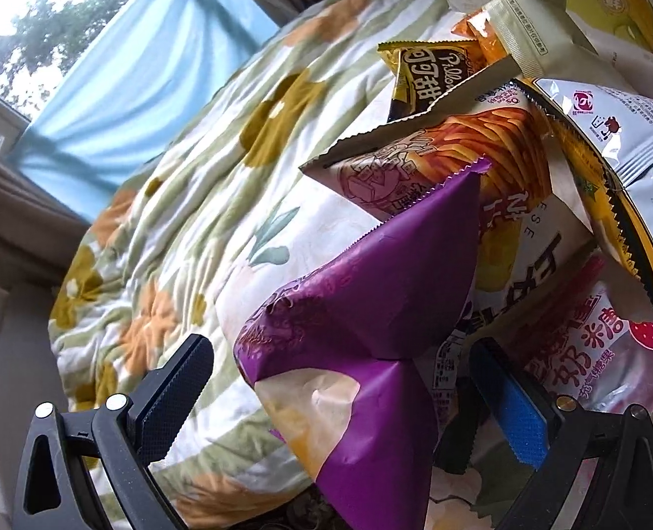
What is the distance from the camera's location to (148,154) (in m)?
1.162

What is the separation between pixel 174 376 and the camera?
81mm

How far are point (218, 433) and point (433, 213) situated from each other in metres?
0.540

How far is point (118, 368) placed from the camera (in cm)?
60.8

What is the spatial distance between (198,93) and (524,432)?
149.1 cm

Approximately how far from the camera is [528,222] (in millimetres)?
94

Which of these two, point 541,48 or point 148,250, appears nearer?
point 541,48

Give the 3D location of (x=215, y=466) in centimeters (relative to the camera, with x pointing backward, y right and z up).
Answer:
(-43.9, -20.7, -36.7)

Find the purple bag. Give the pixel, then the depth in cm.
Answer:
(368,324), 7.9 cm

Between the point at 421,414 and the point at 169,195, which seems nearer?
the point at 421,414

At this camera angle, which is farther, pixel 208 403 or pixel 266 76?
pixel 266 76

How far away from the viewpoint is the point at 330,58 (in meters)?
0.632

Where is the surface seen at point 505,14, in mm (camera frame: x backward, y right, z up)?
(-101, 96, 137)

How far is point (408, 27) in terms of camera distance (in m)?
0.560

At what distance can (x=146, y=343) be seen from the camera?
64.4 centimetres

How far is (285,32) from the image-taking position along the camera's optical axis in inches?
34.30

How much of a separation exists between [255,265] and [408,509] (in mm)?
216

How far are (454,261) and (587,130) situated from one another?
82 mm
